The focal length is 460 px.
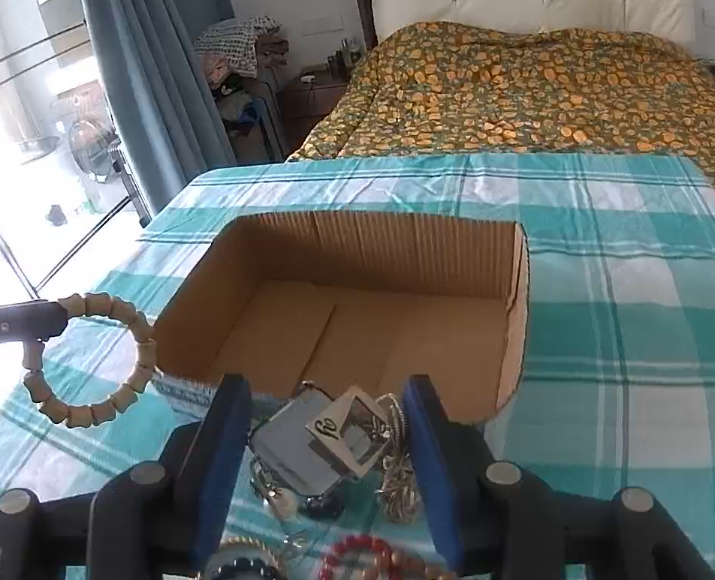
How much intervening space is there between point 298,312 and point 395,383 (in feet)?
0.457

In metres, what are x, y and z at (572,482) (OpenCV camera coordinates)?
(0.157, 0.141, 0.289)

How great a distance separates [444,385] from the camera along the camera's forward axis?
37.7cm

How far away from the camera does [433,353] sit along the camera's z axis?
40.5 centimetres

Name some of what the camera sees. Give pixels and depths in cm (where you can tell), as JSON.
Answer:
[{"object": "wooden bead bracelet", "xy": [91, 355]}, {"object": "teal plaid sheet", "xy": [671, 344], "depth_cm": 35.2}]

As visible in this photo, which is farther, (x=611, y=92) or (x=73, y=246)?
(x=73, y=246)

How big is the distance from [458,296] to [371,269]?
0.299 ft

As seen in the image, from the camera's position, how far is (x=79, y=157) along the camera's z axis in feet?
7.368

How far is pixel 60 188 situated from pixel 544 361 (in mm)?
3075

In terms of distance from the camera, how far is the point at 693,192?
0.511m

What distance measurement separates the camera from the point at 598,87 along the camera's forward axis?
1.579m

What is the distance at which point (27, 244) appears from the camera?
2513 millimetres

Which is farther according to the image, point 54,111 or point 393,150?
point 54,111

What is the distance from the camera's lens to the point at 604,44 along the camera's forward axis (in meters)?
1.658

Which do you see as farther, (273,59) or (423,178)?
(273,59)

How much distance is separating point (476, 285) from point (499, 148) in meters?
1.028

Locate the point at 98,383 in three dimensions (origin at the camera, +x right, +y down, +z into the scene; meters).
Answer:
(-0.282, 0.108, 0.444)

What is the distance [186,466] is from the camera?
7.8 centimetres
